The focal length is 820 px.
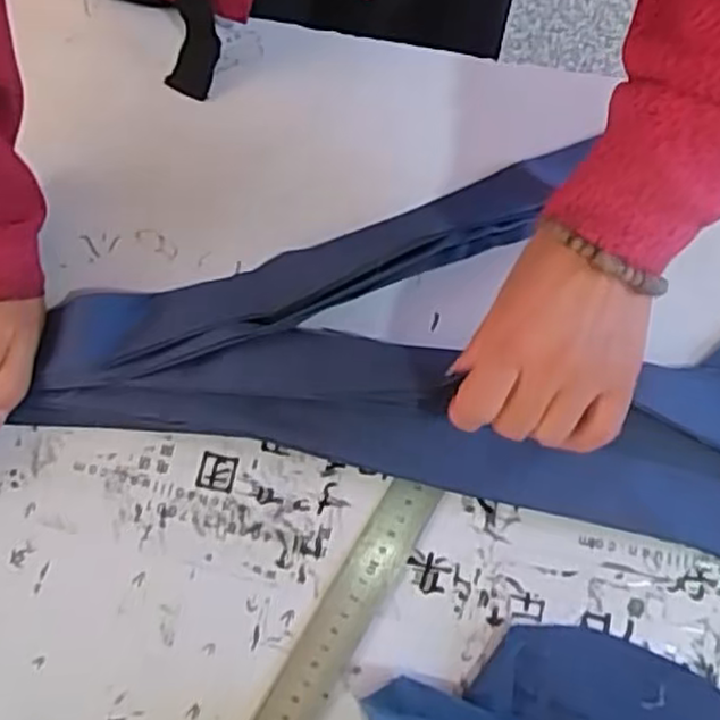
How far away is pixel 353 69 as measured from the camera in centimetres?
54.9

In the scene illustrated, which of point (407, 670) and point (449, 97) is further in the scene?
point (449, 97)

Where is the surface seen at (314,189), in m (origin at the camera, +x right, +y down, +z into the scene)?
(-0.031, -0.115, 0.538)

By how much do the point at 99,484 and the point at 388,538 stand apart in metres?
0.17

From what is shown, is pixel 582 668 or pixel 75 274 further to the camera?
pixel 75 274

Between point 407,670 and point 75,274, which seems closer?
point 407,670

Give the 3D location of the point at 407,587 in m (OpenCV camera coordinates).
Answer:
(0.026, 0.126, 0.476)

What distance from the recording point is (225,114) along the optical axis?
1.783 feet

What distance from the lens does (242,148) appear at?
1.777 feet

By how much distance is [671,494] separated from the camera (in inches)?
17.98

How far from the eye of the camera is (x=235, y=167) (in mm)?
541

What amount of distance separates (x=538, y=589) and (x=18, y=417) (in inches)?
12.48

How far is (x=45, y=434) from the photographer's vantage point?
50.0 centimetres

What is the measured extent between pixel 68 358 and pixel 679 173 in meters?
0.35

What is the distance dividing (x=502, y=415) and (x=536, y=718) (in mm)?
170

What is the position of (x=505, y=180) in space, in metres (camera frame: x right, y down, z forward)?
(0.094, -0.116, 0.516)

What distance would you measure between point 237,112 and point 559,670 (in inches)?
15.50

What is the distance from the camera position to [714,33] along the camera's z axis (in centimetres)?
31.7

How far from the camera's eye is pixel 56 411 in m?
0.49

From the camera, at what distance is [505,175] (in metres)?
0.52

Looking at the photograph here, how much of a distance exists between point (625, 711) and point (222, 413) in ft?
0.88
